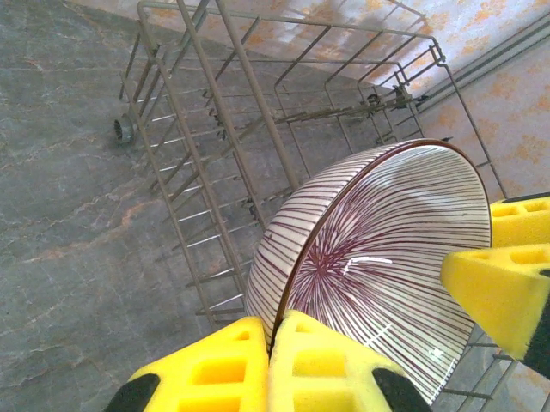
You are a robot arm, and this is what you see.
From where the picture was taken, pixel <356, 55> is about 61.5 cm away.
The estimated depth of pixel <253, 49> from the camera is 55.1 cm.
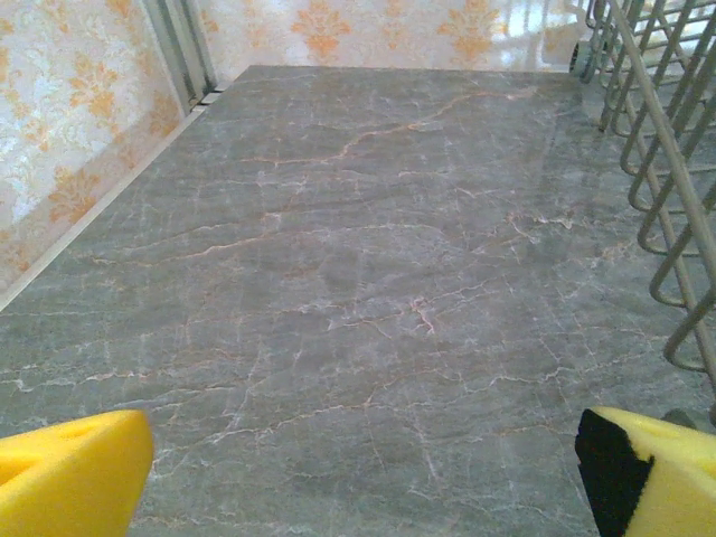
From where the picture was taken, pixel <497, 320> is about 21.0 cm away.
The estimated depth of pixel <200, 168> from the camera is 32.6 cm.
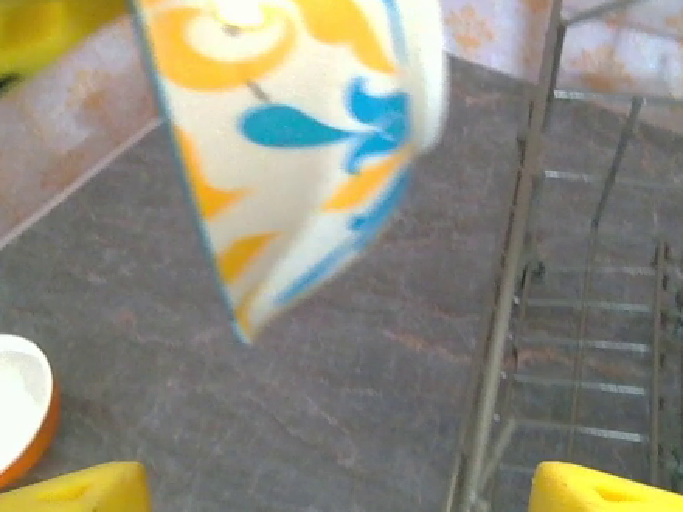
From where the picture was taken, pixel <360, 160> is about 10.9 cm away.
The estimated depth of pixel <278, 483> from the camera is 40.6 cm.
